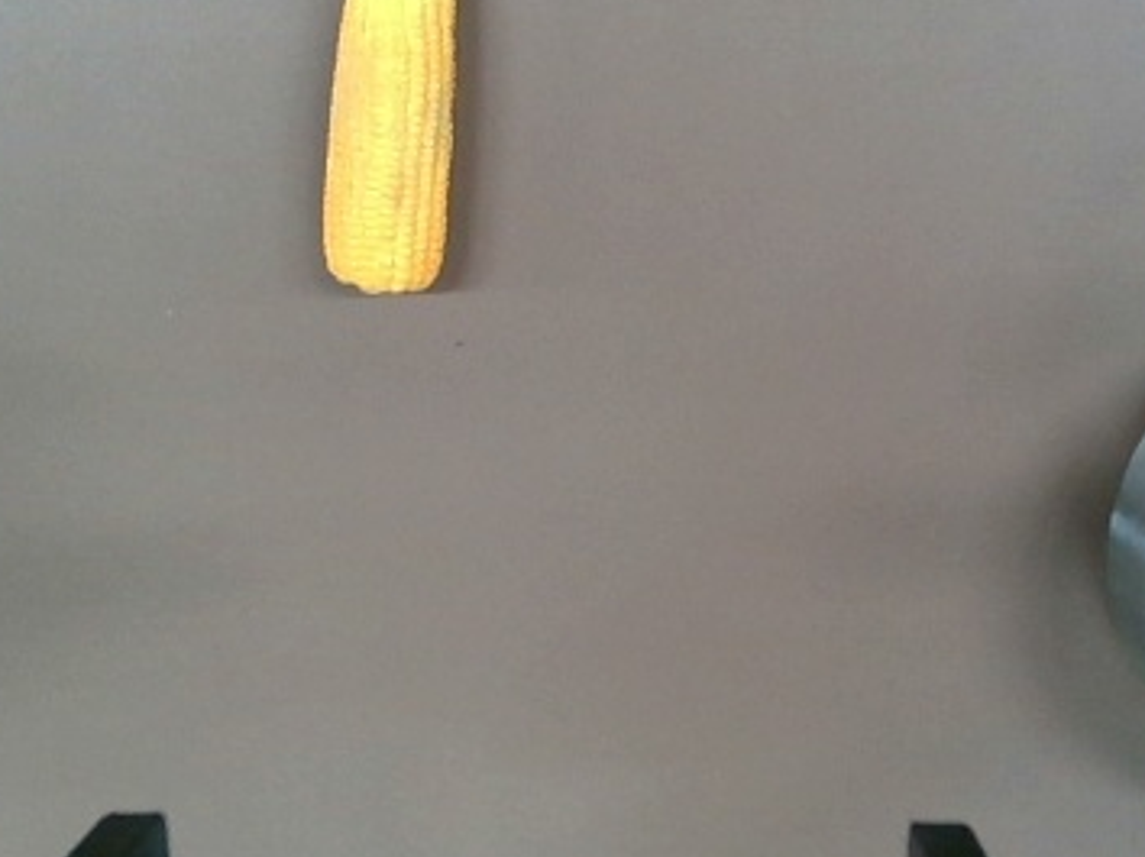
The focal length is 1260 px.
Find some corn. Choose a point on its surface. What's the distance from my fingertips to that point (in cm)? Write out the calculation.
Where the fingertips would meet: at (550, 852), depth ≈ 16.4 cm
Corn: at (389, 98), depth ≈ 50.8 cm
Ahead = object depth - fingertip depth = 50.8 - 16.4 = 34.4 cm
Right of the fingertips ≈ -8.8 cm
Down from the fingertips ≈ -18.1 cm
Distance = √(ahead² + right² + down²) = √(34.4² + (-8.8)² + (-18.1)²) = 39.9 cm
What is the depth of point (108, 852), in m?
0.136
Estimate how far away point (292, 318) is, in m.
0.571
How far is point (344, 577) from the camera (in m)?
0.605
